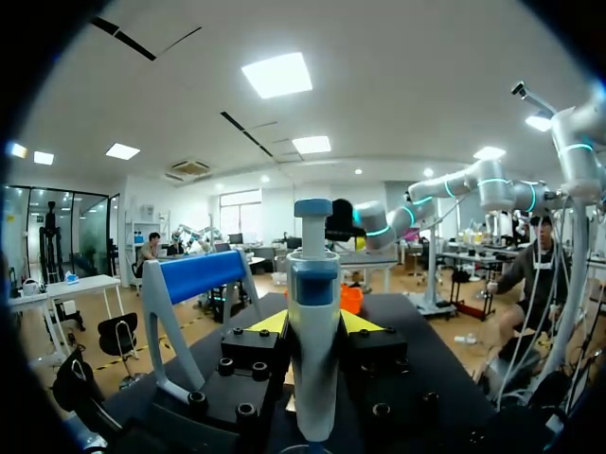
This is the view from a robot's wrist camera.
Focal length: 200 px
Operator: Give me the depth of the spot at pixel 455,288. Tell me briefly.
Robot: 293cm, roughly.
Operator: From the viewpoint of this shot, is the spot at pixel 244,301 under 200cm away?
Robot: no
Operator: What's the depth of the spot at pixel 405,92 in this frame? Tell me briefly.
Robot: 171cm, roughly.
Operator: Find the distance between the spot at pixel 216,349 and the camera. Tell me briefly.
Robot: 45cm from the camera.
